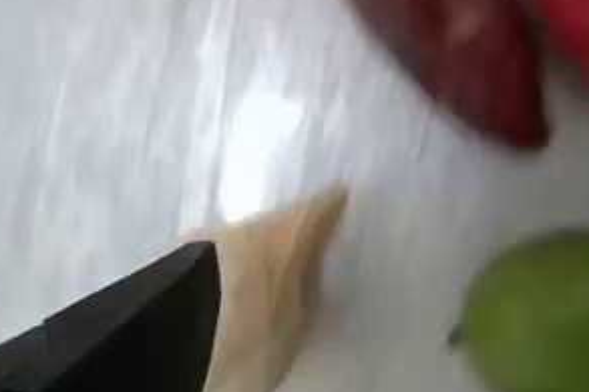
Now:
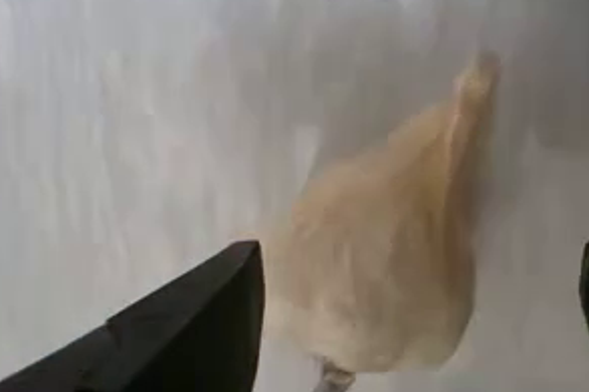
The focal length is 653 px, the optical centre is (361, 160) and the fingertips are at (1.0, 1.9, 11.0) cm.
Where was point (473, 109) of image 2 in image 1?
[319, 211]
